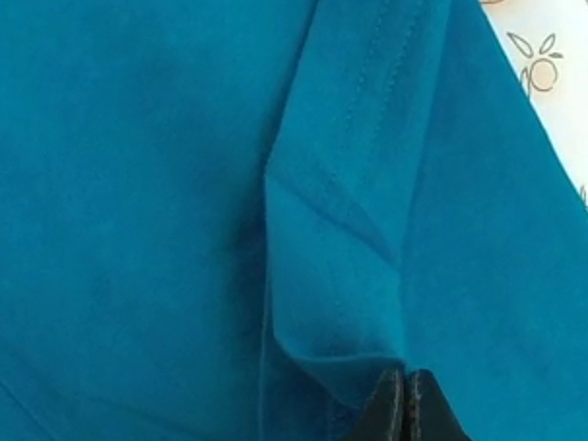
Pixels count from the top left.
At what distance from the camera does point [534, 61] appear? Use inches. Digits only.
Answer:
7.3
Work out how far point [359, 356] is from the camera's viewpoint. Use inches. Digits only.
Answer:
6.5
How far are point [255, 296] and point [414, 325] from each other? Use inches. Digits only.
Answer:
1.5
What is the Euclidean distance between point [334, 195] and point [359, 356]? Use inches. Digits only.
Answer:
1.4
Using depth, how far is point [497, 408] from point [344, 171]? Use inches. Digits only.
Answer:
2.8
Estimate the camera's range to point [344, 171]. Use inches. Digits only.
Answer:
6.8
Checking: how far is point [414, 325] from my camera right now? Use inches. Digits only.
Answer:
7.1
